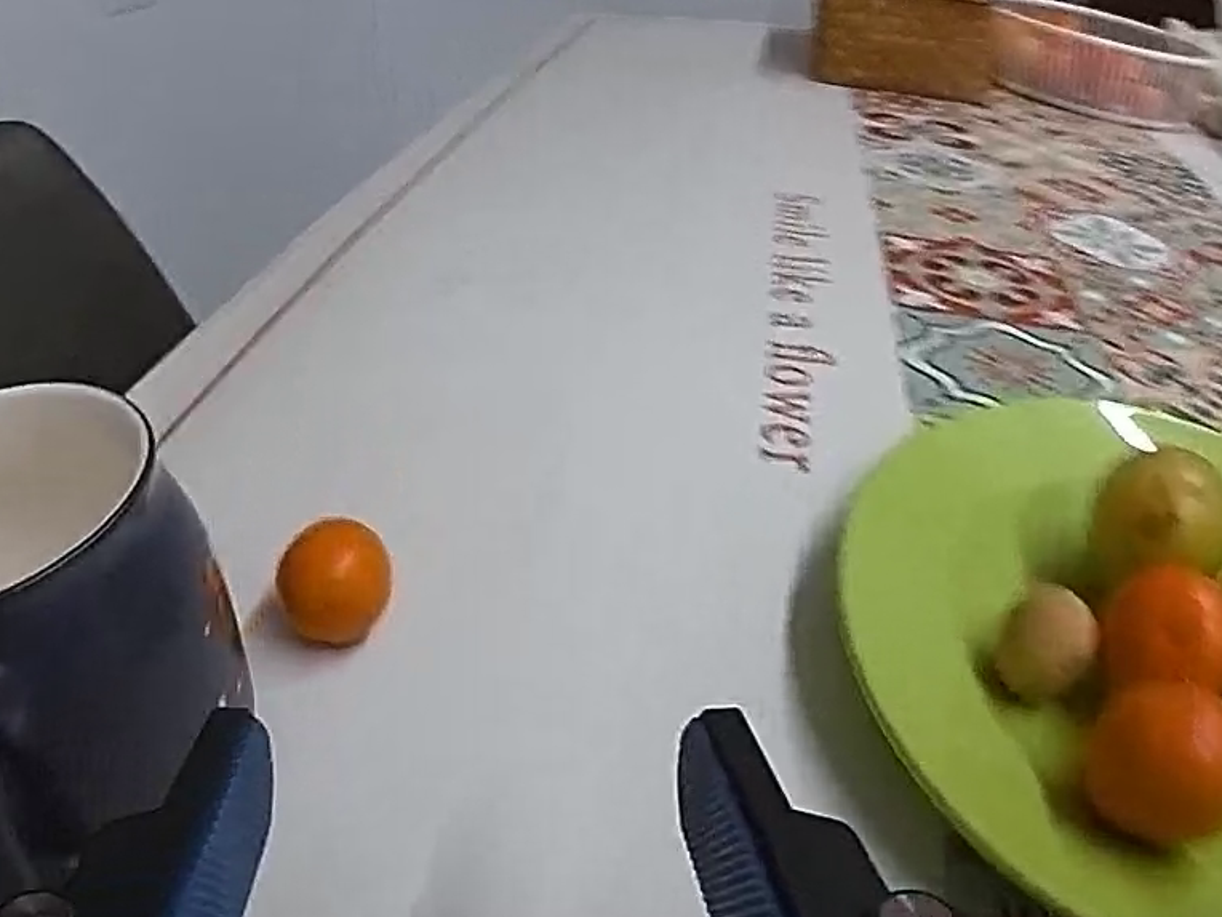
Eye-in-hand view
Which side should I shove the small loose orange at x=335, y=581 from, right or left, so it slides out of the frame across the closer side edge?
Right.
If you push the small loose orange at x=335, y=581 toward the centre of the photo, on which side of it are you, right or left?
Left.
